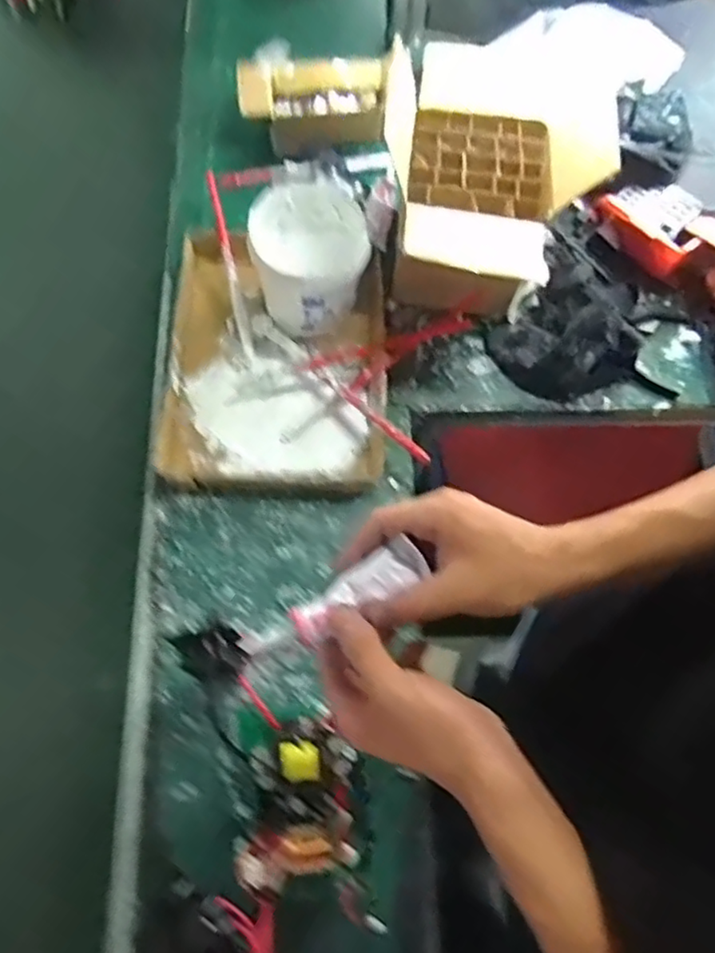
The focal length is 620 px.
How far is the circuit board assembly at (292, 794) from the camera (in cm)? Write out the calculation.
Edges: (281, 723), (280, 891)
Real size: about 15.4 cm
Size in the image = sqrt((281 - 280)^2 + (891 - 723)^2) = 168 px
Distance = focal length * real size / size in the image = 620 * 15.4 / 168 = 56.8 cm
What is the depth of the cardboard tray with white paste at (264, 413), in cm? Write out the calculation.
Edges: (211, 231), (211, 488)
Real size: about 29.4 cm
Size in the image = 488 - 231 = 257 px
Distance = focal length * real size / size in the image = 620 * 29.4 / 257 = 70.9 cm
